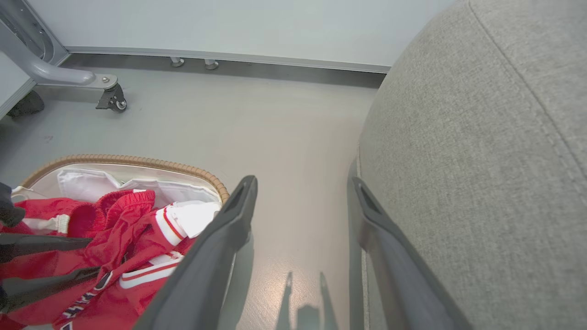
### Q: distance between the black caster @ 110,94 and the seat @ 481,160 in cm? Roughly is fine.
Roughly 67 centimeters in a straight line.

### farther from camera: the spot at 322,201 or the spot at 52,25?
The spot at 52,25 sits farther back.

### how far is the spot at 80,233 from the spot at 105,300 in real life
In cm, please. Roughly is fine.
The distance is about 10 centimeters.

### which one closer to camera, the seat @ 481,160 or the black caster @ 110,94?
The seat is closer to the camera.

### how far the spot at 225,132 from the spot at 52,25
In cm, please. Roughly is fine.
roughly 52 centimeters

